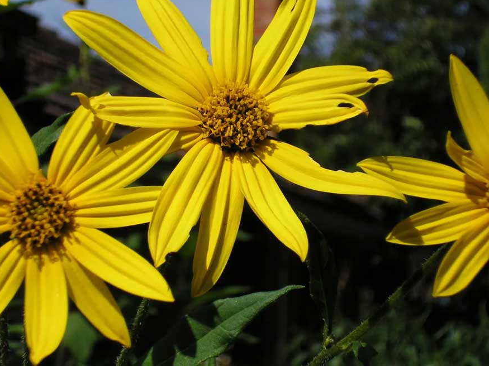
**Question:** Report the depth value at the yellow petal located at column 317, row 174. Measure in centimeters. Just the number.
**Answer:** 23.3

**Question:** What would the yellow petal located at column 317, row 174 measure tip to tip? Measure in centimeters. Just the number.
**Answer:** 3.8

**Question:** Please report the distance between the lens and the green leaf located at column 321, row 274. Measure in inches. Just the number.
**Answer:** 9.9

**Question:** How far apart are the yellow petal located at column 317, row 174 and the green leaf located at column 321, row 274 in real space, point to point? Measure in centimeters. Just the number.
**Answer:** 3.2

